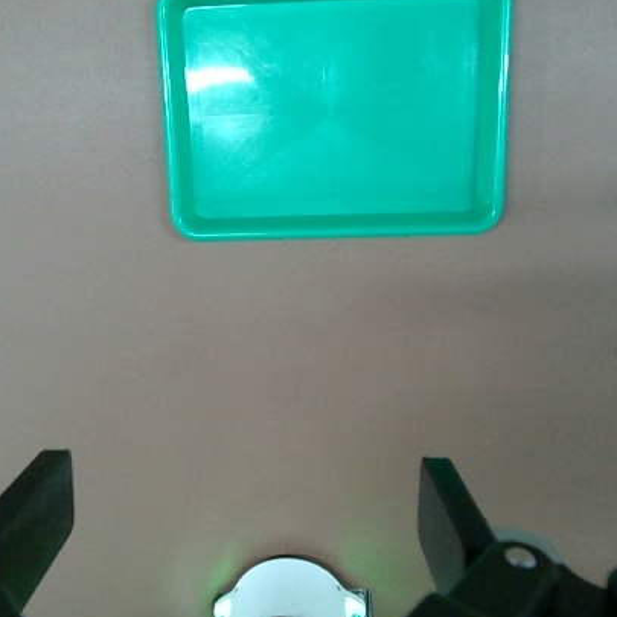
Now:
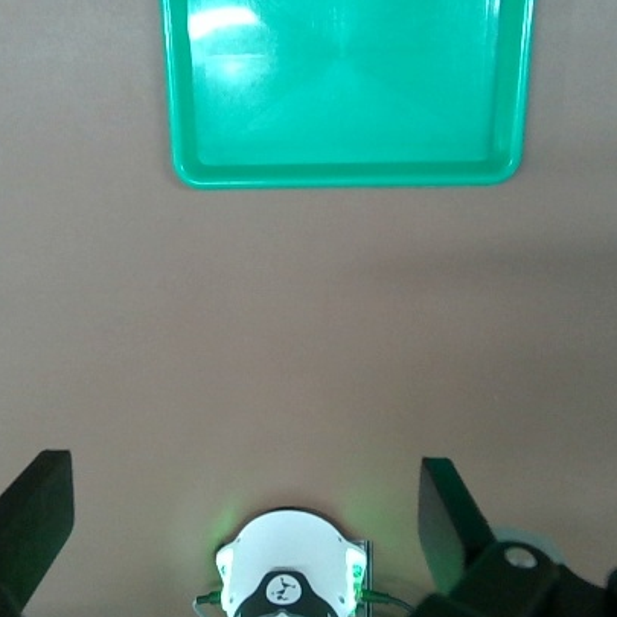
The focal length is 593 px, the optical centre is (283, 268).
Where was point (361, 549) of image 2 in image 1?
[360, 597]
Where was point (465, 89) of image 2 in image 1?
[448, 144]
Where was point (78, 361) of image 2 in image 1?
[78, 409]
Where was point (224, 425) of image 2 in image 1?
[222, 472]
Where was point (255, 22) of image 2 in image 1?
[249, 84]
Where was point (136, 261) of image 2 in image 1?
[135, 310]
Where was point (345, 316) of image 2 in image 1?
[338, 362]
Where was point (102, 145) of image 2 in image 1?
[104, 200]
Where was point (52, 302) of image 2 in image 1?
[53, 351]
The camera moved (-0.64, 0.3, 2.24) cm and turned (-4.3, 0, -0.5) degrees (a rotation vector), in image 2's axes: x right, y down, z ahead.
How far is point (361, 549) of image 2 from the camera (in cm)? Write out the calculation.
Match in image 1: (360, 597)
Lens distortion: small
Corrected for the turn = (360, 597) rotated by (4.3, 0, 0.5) degrees = (355, 542)
Parallax in y = 542 - 549 = -7 px, too small to triangulate
Depth by eye ≈ 72.5 cm
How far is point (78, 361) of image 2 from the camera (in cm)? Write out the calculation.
Match in image 1: (78, 409)
Lens distortion: small
Corrected for the turn = (78, 409) rotated by (4.3, 0, 0.5) degrees = (80, 361)
Parallax in x = 80 - 78 = 2 px, too small to triangulate
Depth by eye ≈ 67.9 cm
